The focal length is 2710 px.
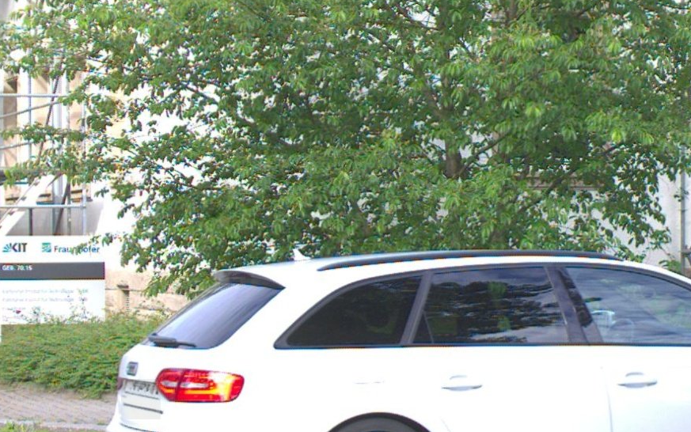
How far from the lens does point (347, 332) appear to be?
1256cm

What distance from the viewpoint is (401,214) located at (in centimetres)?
2746

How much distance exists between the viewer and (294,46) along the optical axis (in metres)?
25.5

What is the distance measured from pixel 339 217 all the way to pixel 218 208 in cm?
196

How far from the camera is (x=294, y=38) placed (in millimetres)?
25719

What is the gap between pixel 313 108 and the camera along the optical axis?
2639cm

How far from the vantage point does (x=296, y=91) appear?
25.9m

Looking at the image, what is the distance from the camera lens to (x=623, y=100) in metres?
25.2

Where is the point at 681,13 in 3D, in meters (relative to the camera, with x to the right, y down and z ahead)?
(3.30, -1.96, 26.58)

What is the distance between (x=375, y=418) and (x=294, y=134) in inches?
569

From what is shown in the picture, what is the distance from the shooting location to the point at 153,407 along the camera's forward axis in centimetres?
1224

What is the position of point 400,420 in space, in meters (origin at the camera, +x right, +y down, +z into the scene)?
(0.26, 0.94, 12.49)

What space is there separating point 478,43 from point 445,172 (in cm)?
203

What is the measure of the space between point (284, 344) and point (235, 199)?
582 inches

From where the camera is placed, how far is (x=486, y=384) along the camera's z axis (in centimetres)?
1259

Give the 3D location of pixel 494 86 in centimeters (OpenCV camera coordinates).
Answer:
(150, -129, 2731)

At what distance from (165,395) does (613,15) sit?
16483 millimetres

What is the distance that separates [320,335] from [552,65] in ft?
42.1
